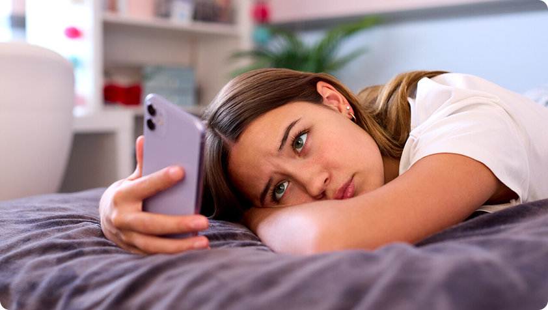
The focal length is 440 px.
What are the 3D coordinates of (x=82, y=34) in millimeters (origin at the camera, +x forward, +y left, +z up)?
(2330, 1012, 639)

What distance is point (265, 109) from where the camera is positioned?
82cm

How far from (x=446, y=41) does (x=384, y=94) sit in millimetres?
1409

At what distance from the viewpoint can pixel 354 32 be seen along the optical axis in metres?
2.48

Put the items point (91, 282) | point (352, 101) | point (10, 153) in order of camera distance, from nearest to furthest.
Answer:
point (91, 282) → point (352, 101) → point (10, 153)

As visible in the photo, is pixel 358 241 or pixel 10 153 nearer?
pixel 358 241

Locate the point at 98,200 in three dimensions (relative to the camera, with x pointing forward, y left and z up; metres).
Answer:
(1.09, 0.43, -0.11)

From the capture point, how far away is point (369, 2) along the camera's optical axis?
2484mm

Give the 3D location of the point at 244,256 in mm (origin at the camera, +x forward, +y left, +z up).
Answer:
(534, 36, -123)

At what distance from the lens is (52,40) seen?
2352mm

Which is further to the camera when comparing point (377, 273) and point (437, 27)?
point (437, 27)

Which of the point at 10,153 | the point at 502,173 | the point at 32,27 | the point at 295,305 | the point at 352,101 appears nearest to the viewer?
the point at 295,305

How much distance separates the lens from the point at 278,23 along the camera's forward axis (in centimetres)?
296

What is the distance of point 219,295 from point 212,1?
2.60m

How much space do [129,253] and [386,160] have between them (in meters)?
0.54

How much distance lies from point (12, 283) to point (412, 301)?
498 millimetres

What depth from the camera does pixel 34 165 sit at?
135cm

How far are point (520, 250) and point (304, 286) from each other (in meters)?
0.24

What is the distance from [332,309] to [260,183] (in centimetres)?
43

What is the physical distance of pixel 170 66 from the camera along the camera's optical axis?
280 cm

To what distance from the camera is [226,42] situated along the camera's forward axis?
9.65 feet

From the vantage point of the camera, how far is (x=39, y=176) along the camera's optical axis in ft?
4.52

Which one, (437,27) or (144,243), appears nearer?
(144,243)
